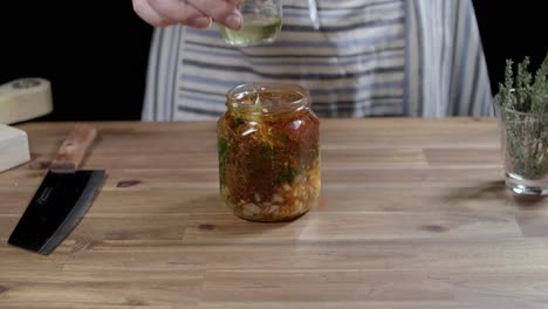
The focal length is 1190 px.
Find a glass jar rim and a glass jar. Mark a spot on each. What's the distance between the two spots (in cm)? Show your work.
Glass jar rim: at (265, 87), depth ~ 113.2 cm
Glass jar: at (268, 152), depth ~ 106.5 cm
Difference across the image ~ 6.2 cm
Depth difference = 113.2 - 106.5 = 6.7 cm
Distance = sqrt(difference across the image**2 + depth difference**2) = sqrt(6.2**2 + 6.7**2) = 9.1 cm
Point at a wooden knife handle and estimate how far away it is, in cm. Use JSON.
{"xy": [74, 149], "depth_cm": 127.3}
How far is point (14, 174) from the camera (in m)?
1.24
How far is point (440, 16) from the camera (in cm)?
149.1
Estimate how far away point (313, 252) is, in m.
1.05
